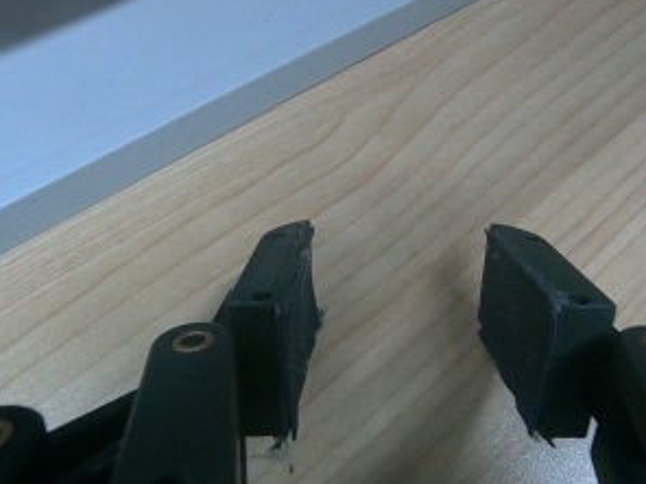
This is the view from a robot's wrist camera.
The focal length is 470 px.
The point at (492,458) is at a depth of 0.091 metres.
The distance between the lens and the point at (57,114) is 0.136 metres.
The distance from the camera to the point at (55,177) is 0.119 metres.
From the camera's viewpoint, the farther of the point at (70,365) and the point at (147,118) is the point at (147,118).
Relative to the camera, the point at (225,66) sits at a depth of 0.140 metres.
